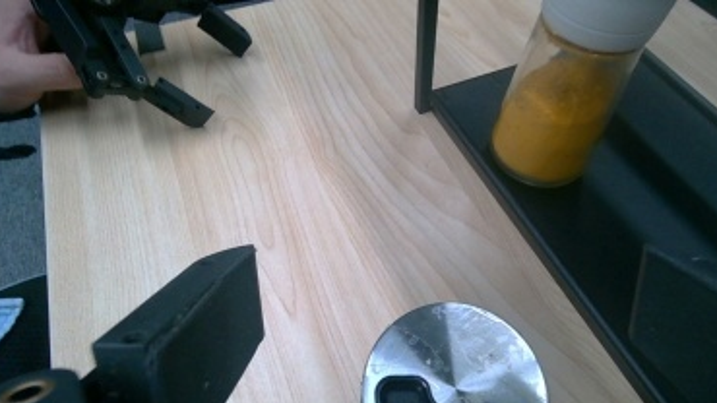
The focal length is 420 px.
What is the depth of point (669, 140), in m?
0.323
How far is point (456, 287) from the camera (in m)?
0.251
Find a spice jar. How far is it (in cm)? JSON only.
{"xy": [586, 88], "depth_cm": 23.7}
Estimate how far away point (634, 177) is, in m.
0.301
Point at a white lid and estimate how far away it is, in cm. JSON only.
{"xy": [609, 35], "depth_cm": 21.3}
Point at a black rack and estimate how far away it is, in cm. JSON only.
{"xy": [681, 208], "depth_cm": 28.7}
